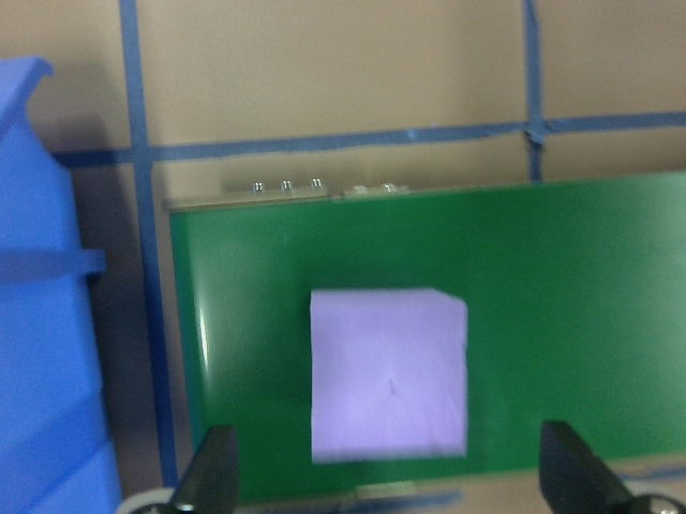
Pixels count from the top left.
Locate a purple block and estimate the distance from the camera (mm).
388,373, 228 mm
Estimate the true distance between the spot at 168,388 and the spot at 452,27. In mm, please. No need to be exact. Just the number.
288
